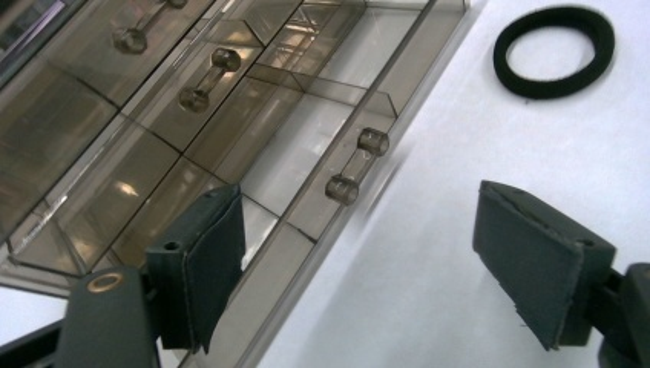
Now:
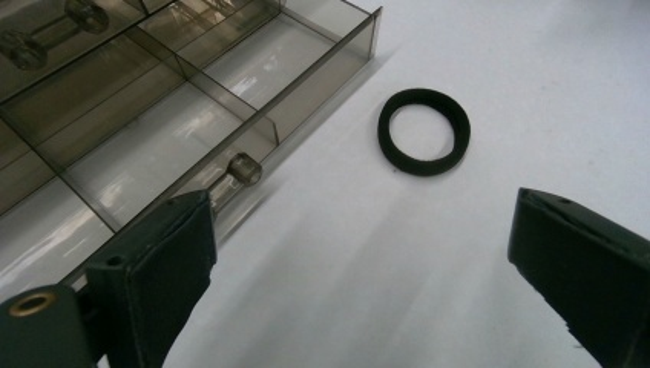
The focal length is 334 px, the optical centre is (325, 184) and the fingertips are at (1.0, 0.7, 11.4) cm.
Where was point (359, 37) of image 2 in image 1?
out of view
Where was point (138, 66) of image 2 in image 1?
[266, 92]
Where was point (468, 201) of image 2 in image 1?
[634, 105]
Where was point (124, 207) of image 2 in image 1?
[281, 201]
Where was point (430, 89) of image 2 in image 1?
[544, 9]
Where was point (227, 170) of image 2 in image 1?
[358, 146]
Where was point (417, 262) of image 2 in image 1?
[585, 185]
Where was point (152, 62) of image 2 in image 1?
[273, 88]
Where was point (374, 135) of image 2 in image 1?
[493, 76]
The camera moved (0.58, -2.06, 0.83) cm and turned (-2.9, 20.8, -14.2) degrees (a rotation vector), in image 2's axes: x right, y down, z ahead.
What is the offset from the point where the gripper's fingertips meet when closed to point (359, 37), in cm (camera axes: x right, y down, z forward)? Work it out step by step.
Same point in image 1: out of view, so can't triangulate
Depth: about 15.7 cm
Right of the camera = (x - centre x) * depth / focal length = (359 - 325) * 15.7 / 334 = 1.6 cm
Down from the camera = (y - centre y) * depth / focal length = (37 - 184) * 15.7 / 334 = -6.9 cm
From the fingertips = (right, down, depth) - fingertips = (1.6, -6.9, 15.7) - (1.0, 0.7, 11.4) = (0.6, -7.6, 4.3) cm
If I closed now, would that point be between the fingertips? no
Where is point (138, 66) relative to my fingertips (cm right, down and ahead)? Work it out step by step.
Same point in image 1: (266, 92)
Lens distortion: small
Without the rotation = (266, 92) rotated by (2.9, -20.8, 14.2) degrees = (157, 30)
Parallax in y = 30 - 66 = -36 px
Pixels from centre = 30 - 184 = -154 px
Depth = (focal length * move down - pixels from centre * move ahead) / parallax = (334 * (-2.06) - (-154) * 0.83) / (-36) = (-688.04 - (-127.82)) / (-36) = -560.22 / (-36) = 15.6 cm
Right of the camera = (x - centre x) * depth / focal length = (138 - 325) * 15.6 / 334 = -8.7 cm
Down from the camera = (y - centre y) * depth / focal length = (66 - 184) * 15.6 / 334 = -5.5 cm
From the fingertips = (right, down, depth) - fingertips = (-8.7, -5.5, 15.6) - (1.0, 0.7, 11.4) = (-9.7, -6.2, 4.2) cm
If I closed now, would that point be between the fingertips? no
